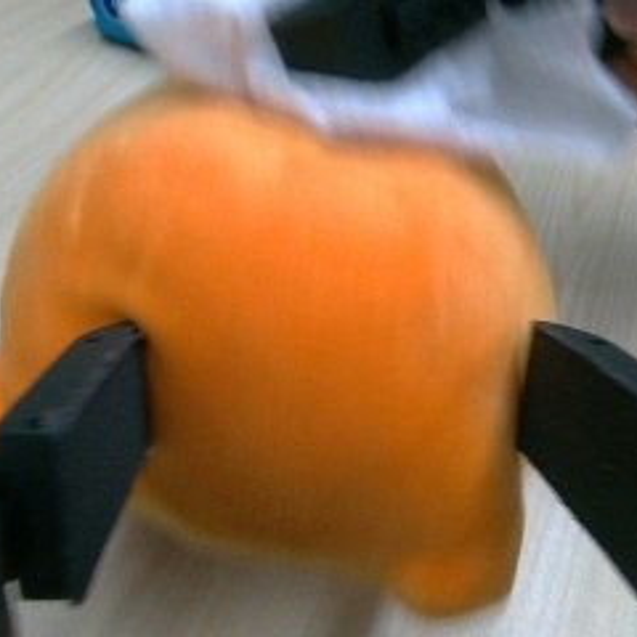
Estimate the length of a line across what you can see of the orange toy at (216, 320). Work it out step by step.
Actual size ≈ 8.7 cm
Edges: (12, 261), (514, 406)
Apparent size = √((514 - 12)² + (406 - 261)²) = 523 px
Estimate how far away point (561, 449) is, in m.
0.087
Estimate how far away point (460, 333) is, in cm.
8.4
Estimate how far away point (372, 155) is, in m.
0.105
